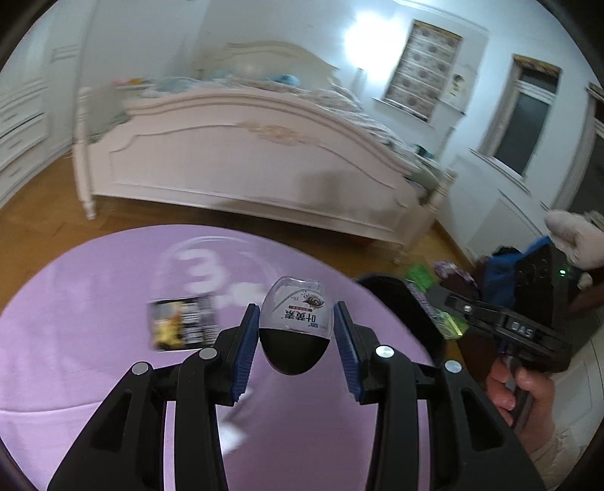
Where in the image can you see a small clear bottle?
(296, 321)

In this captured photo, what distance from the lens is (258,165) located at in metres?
0.919

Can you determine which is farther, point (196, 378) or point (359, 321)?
point (359, 321)

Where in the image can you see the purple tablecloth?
(94, 302)

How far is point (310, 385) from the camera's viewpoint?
7.64 inches

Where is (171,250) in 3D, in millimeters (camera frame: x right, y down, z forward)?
(-152, -1, 255)

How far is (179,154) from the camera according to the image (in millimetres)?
819

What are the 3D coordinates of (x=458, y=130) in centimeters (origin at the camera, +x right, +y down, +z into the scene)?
(176.1, -132.3, 182.2)

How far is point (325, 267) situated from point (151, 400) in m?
0.280

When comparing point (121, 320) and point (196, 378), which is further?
point (121, 320)

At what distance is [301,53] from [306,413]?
3.042 meters

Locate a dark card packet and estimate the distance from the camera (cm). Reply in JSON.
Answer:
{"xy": [183, 325], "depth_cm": 20.0}

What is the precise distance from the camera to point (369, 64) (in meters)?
2.095

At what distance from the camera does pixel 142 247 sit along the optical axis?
24.0 centimetres

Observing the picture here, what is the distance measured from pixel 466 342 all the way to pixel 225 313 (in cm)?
132.1

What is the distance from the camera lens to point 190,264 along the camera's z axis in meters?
0.252

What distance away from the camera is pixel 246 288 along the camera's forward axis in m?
0.257

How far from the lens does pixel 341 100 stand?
60.48 inches

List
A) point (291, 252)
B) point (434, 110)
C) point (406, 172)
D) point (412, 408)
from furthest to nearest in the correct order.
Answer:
point (434, 110)
point (406, 172)
point (291, 252)
point (412, 408)

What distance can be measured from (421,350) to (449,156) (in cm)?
257.4
